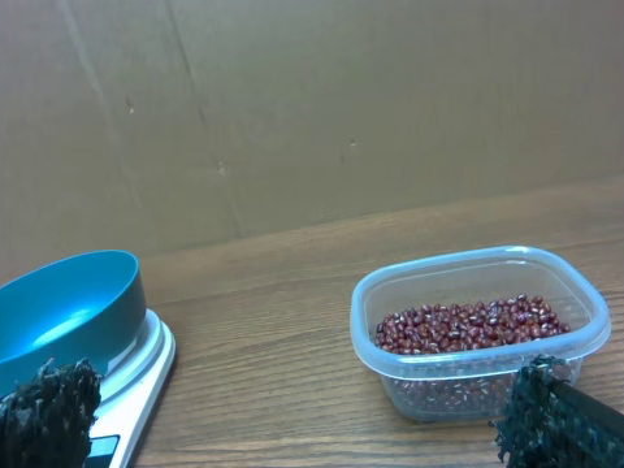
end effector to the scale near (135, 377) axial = 203 mm.
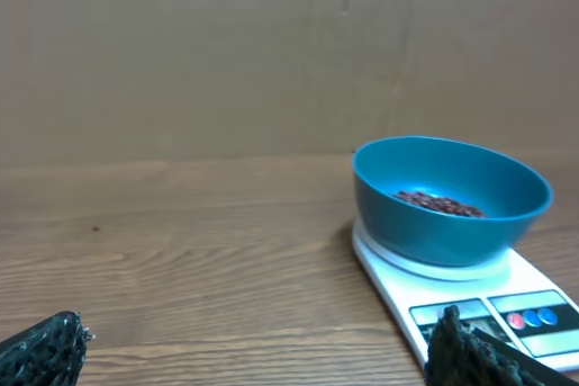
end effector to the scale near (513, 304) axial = 164 mm.
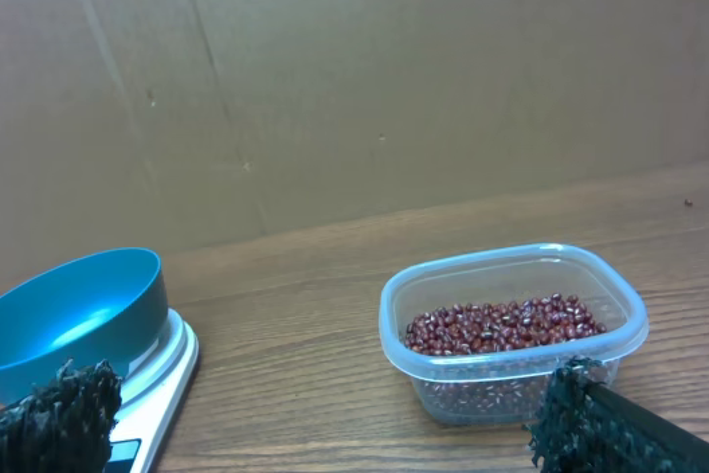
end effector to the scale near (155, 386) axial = 199 mm.
